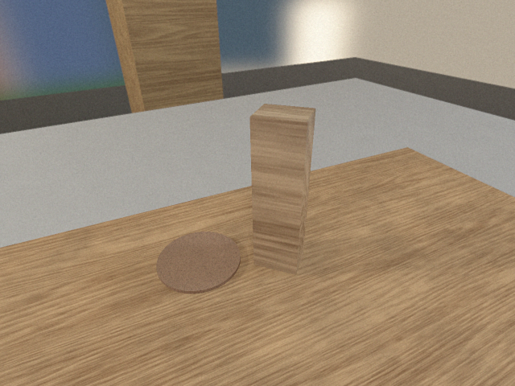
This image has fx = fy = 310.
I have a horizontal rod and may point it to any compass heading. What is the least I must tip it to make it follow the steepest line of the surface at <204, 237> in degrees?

0

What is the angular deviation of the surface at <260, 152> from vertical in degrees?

0

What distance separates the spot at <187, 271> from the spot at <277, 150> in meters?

0.16

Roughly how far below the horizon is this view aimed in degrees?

32

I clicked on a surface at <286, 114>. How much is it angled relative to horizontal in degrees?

0

